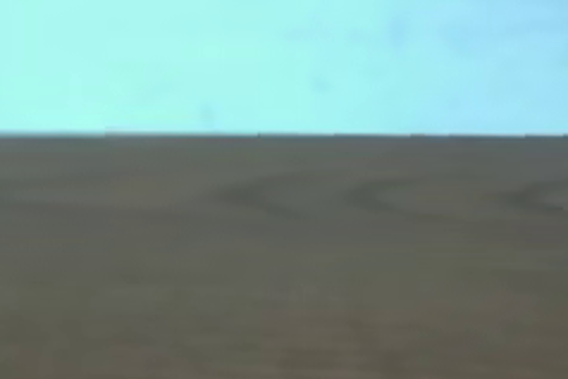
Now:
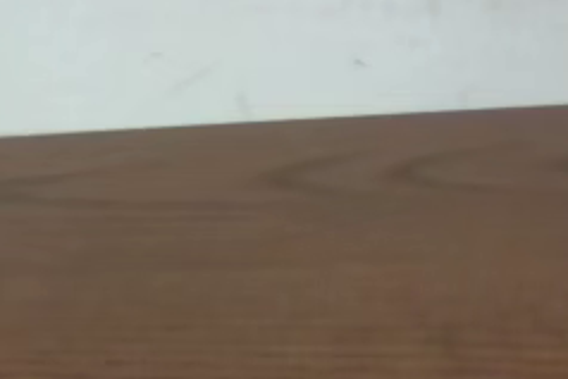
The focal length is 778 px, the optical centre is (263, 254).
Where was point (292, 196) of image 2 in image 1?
[252, 213]
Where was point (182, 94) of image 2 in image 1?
[150, 102]
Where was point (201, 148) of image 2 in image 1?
[166, 158]
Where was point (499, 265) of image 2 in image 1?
[446, 295]
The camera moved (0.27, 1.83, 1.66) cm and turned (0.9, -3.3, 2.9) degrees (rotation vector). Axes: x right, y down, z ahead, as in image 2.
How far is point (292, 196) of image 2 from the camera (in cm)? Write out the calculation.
Match in image 1: (252, 213)
Lens distortion: small
Corrected for the turn = (252, 213) rotated by (-0.9, 3.3, -2.9) degrees = (295, 225)
Parallax in y = 225 - 196 = 29 px
Pixels from centre = 225 - 254 = -29 px
Depth = (focal length * move down - pixels from centre * move ahead) / parallax = (778 * 1.83 - (-29) * 1.66) / 29 = (1423.74 - (-48.14)) / 29 = 1471.88 / 29 = 50.8 cm
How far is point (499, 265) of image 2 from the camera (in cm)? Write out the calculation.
Match in image 1: (446, 295)
Lens distortion: small
Corrected for the turn = (446, 295) rotated by (-0.9, 3.3, -2.9) degrees = (496, 297)
Parallax in y = 297 - 265 = 32 px
Pixels from centre = 297 - 254 = 43 px
Depth = (focal length * move down - pixels from centre * move ahead) / parallax = (778 * 1.83 - 43 * 1.66) / 32 = (1423.74 - 71.38) / 32 = 1352.36 / 32 = 42.3 cm
